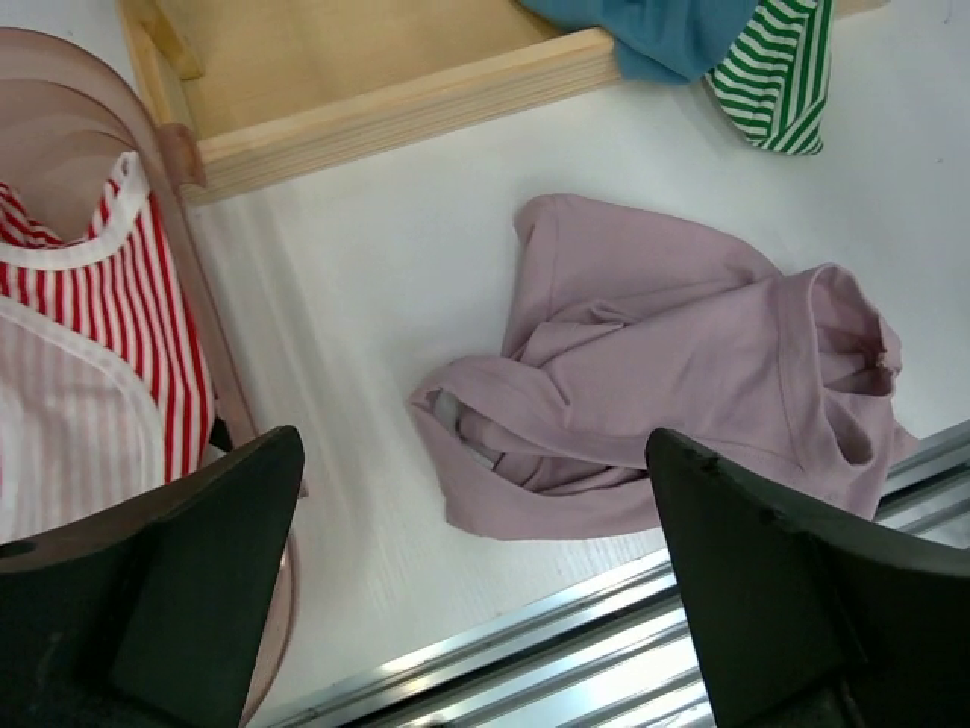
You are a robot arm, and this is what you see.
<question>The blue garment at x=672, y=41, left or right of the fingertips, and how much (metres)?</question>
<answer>My estimate is 0.124 metres to the right.</answer>
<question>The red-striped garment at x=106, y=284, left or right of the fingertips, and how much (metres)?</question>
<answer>My estimate is 0.224 metres to the left.</answer>
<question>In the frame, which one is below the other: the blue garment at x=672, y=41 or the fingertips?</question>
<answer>The fingertips appear below the blue garment at x=672, y=41 in the frame.</answer>
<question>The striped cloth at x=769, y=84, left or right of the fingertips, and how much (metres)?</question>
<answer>My estimate is 0.201 metres to the right.</answer>
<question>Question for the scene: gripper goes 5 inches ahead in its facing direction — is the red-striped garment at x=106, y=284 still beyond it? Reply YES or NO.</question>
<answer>YES.</answer>
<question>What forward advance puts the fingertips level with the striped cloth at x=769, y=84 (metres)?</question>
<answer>About 0.345 metres.</answer>
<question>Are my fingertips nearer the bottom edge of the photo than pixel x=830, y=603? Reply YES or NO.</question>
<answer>NO.</answer>
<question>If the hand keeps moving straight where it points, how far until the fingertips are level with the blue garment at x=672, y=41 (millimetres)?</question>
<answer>341 millimetres forward.</answer>
